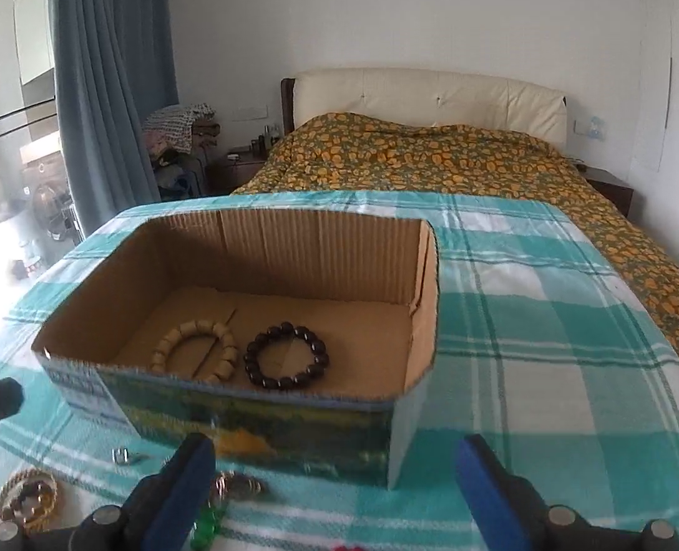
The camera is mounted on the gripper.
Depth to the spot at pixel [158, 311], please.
Approximately 0.382 metres.

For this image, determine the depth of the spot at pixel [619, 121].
1.975 metres from the camera.

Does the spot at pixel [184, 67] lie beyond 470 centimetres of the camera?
No

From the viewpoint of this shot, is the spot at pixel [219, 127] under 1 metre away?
No

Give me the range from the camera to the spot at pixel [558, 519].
The spot at pixel [558, 519] sits about 0.061 metres away.

